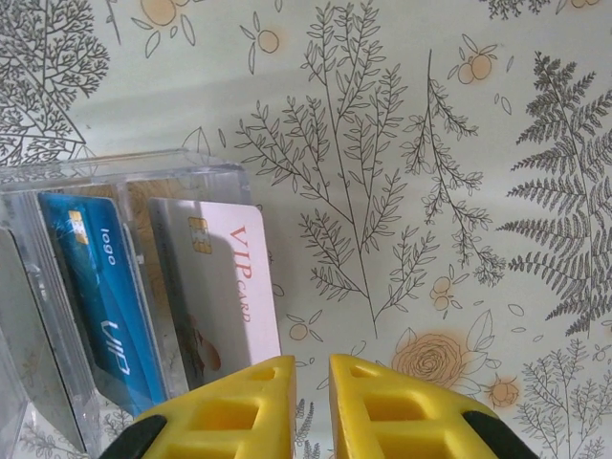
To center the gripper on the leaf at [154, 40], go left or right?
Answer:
Hmm, left.
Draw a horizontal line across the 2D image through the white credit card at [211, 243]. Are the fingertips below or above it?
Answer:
In the 2D image, the fingertips are below the white credit card at [211, 243].
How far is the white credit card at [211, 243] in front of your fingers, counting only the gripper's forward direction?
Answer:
3.0cm ahead.
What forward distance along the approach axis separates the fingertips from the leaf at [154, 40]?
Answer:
Something like 9.0cm.
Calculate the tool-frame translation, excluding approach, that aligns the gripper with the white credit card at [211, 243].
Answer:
Go 3.0cm left and 2.1cm up.
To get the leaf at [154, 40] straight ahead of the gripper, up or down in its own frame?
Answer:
Go up.
